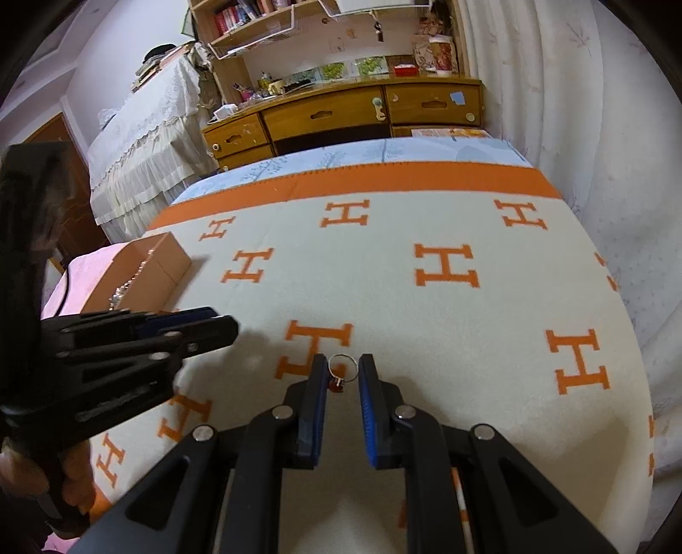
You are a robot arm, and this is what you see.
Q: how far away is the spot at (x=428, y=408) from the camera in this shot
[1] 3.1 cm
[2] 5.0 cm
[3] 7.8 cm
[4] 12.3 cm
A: [4]
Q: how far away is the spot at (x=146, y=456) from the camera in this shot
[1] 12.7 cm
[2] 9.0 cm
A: [1]
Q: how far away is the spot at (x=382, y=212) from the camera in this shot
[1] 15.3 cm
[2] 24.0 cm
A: [2]
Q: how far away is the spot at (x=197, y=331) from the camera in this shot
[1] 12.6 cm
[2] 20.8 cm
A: [1]
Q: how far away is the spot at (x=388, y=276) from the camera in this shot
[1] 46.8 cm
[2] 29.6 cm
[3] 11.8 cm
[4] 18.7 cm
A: [4]
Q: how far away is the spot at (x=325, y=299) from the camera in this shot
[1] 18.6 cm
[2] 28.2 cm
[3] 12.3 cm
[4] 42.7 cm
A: [1]
